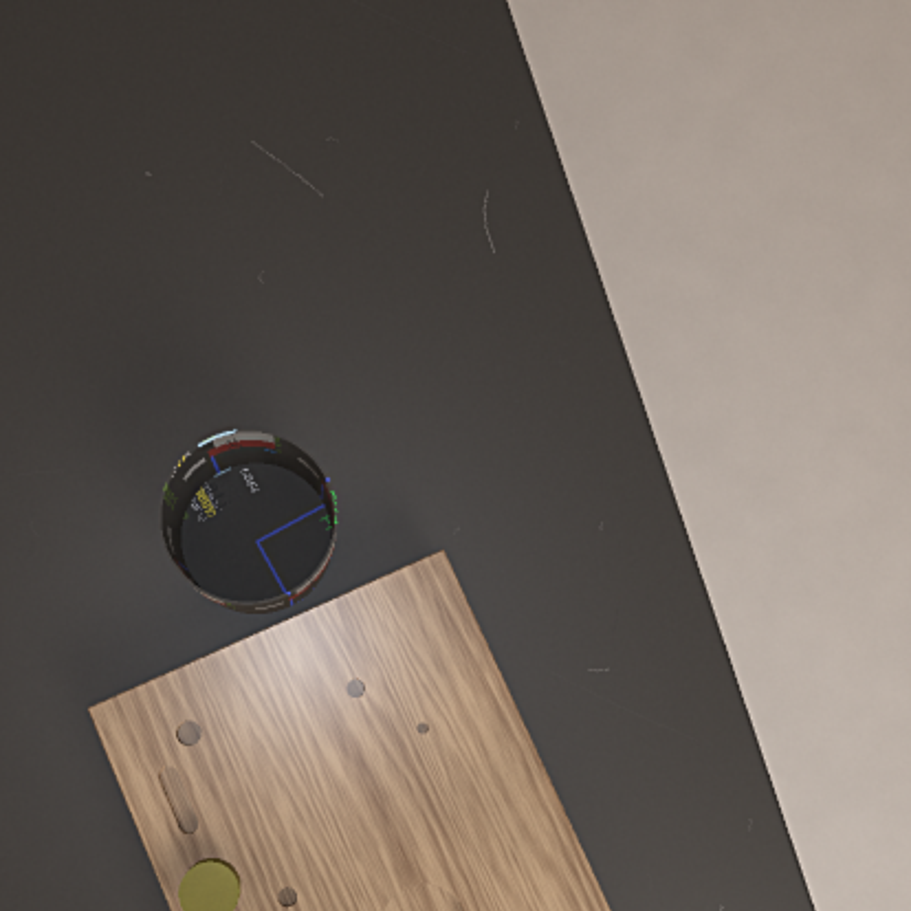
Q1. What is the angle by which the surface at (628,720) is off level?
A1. ~0 deg.

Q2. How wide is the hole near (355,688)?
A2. ~0.7 centimetres.

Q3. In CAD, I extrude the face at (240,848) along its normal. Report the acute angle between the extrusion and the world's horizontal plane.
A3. ~90 deg.

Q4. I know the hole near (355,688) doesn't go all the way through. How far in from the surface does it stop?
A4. ~0.5 centimetres.

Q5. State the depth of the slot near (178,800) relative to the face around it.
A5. ~0.5 centimetres.

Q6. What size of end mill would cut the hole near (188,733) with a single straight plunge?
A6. ~0.9 centimetres.

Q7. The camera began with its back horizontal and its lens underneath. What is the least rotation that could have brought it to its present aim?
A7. ~15 deg.

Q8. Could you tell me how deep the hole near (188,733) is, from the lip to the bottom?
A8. ~0.6 centimetres.

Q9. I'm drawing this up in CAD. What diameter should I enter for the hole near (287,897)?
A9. ~0.7 centimetres.

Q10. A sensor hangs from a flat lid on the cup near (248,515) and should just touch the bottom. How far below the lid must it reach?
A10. ~4.7 centimetres.

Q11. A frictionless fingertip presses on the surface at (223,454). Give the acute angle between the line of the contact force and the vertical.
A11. ~89 deg.

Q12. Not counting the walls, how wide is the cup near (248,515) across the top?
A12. ~6.0 centimetres.

